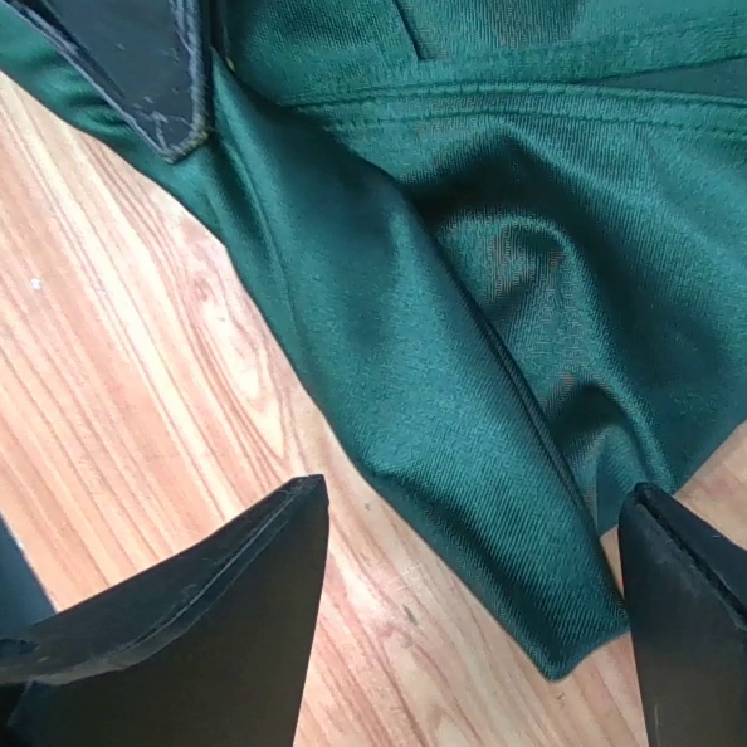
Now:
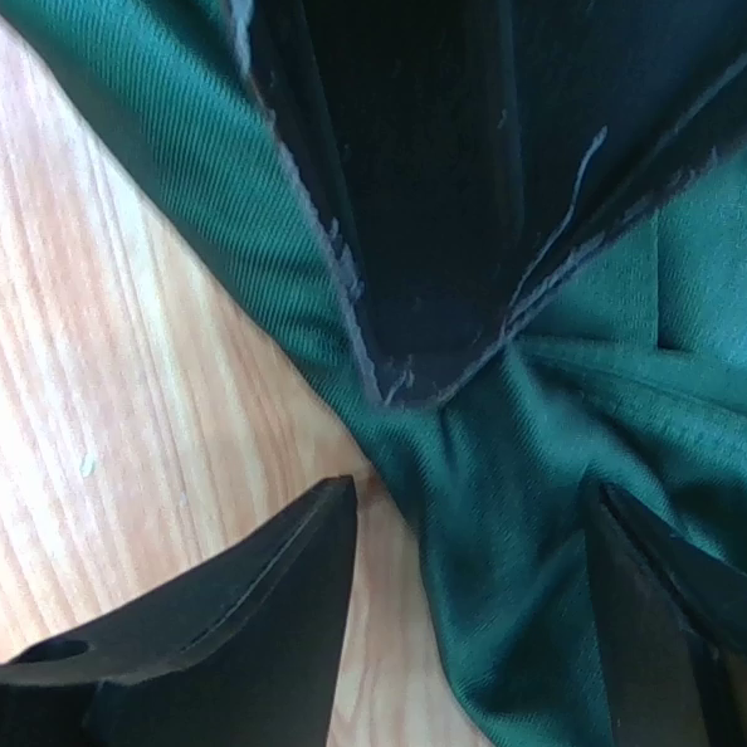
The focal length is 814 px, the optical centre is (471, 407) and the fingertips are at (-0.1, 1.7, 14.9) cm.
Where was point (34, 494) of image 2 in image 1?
[10, 315]
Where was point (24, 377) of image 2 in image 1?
out of view
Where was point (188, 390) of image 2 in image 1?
[81, 208]
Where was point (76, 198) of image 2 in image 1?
out of view
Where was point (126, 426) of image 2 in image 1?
[51, 248]
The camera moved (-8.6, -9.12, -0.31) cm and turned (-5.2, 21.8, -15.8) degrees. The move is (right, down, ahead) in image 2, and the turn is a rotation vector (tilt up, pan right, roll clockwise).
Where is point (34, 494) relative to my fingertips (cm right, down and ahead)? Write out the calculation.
In image 1: (10, 315)
Lens distortion: small
Without the rotation = (10, 315) rotated by (5.2, -21.8, 15.8) degrees = (-482, -40)
Shift in y = -40 - 494 = -534 px
Pixels from centre = -40 - 407 = -447 px
Depth = (focal length * move down - pixels from centre * move ahead) / shift = (814 * (-9.12) - (-447) * (-0.31)) / (-534) = (-7423.68 - 138.57) / (-534) = -7562.25 / (-534) = 14.2 cm
Right of the camera = (x - centre x) * depth / focal length = (34 - 471) * 14.2 / 814 = -7.6 cm
Down from the camera = (y - centre y) * depth / focal length = (494 - 407) * 14.2 / 814 = 1.5 cm
Offset = (right, down, depth) - fingertips = (-7.6, 1.5, 14.2) - (-0.1, 1.7, 14.9) = (-7.5, -0.2, -0.7) cm
Is that point where the fingertips would close? no
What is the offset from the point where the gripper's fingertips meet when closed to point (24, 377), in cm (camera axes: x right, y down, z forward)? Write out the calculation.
In image 1: out of view, so can't triangulate
Estimated depth: about 13.5 cm
Right of the camera = (x - centre x) * depth / focal length = (24 - 471) * 13.5 / 814 = -7.4 cm
Down from the camera = (y - centre y) * depth / focal length = (377 - 407) * 13.5 / 814 = -0.5 cm
Offset = (right, down, depth) - fingertips = (-7.4, -0.5, 13.5) - (-0.1, 1.7, 14.9) = (-7.3, -2.2, -1.4) cm
Is that point where the fingertips would close? no
